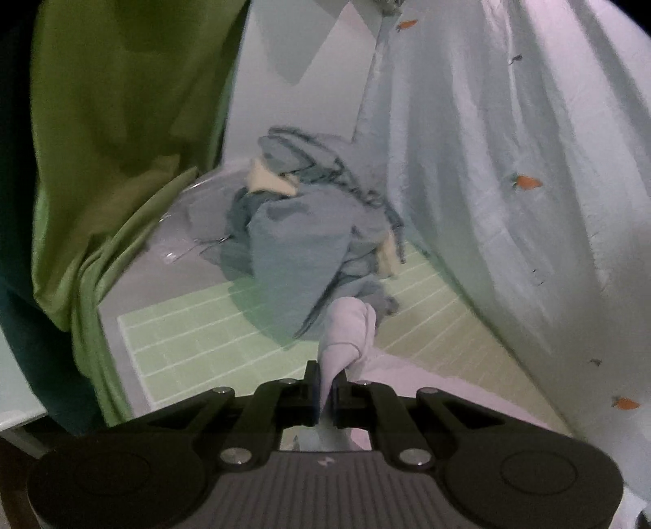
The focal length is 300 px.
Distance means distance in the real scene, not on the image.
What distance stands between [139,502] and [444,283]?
68.6 cm

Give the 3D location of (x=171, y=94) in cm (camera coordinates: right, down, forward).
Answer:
(-29.1, -36.6, 43.1)

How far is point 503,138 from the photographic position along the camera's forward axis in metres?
0.435

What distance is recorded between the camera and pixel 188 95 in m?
0.458

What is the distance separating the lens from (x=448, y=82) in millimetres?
488

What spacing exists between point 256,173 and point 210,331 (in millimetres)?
257

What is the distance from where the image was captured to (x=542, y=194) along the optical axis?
15.84 inches

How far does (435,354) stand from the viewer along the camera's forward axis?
481mm

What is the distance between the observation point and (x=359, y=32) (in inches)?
21.83

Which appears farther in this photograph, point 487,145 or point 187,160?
point 187,160

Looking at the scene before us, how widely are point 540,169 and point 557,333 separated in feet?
0.985

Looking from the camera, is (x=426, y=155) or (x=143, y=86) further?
(x=426, y=155)

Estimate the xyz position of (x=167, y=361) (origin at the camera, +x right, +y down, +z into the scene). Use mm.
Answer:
(-190, 90, 321)

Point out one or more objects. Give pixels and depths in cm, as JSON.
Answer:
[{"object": "carrot-print garment", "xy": [488, 163], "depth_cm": 47.7}, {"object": "green mat", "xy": [195, 342], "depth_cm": 35.4}]

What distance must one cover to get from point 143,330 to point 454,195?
610 mm

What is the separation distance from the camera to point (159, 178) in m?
0.510

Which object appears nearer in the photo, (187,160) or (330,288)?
(330,288)

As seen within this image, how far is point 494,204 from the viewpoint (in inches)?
19.42
